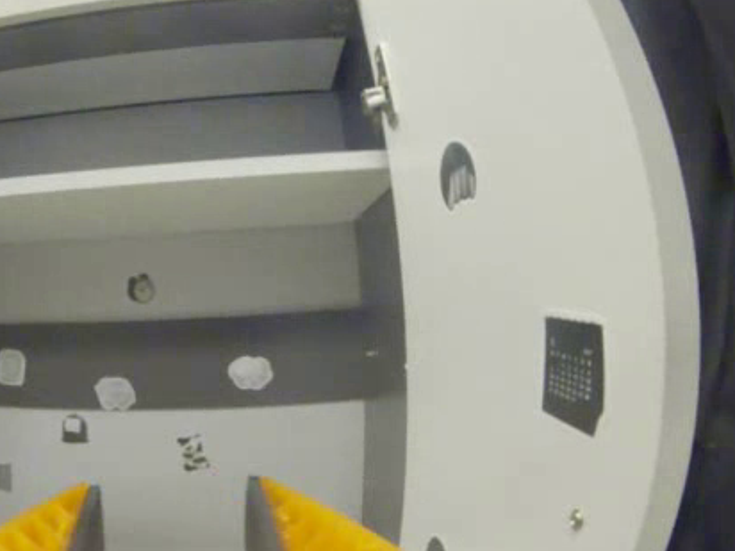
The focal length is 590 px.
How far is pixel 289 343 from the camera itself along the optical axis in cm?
64.6

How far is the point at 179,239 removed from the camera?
623mm

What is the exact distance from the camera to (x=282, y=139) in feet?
2.143

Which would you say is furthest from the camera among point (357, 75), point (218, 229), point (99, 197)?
point (218, 229)

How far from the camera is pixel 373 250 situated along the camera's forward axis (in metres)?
0.577

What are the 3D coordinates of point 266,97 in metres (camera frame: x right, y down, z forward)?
(-0.112, -0.244, 0.653)

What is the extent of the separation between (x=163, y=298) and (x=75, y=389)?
160 millimetres

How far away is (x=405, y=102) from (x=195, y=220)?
288 millimetres

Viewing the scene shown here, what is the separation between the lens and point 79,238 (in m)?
0.578

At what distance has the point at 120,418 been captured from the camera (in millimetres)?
591

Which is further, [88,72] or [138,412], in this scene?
[138,412]

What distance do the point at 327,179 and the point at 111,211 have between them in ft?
0.638

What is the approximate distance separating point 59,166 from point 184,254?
0.194 metres

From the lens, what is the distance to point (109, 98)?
0.574m

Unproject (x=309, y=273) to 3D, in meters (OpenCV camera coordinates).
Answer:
(-0.066, -0.002, 0.657)

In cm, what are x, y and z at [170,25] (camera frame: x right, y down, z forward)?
(-15.0, -23.7, 41.2)

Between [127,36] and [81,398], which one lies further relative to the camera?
[81,398]

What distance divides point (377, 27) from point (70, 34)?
25.1cm

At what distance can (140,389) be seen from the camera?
23.58 inches

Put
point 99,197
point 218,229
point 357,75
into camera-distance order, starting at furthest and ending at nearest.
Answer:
point 218,229, point 357,75, point 99,197

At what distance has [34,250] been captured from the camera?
57.5cm

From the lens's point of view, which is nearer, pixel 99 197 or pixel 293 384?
pixel 99 197

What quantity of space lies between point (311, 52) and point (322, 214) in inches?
7.48
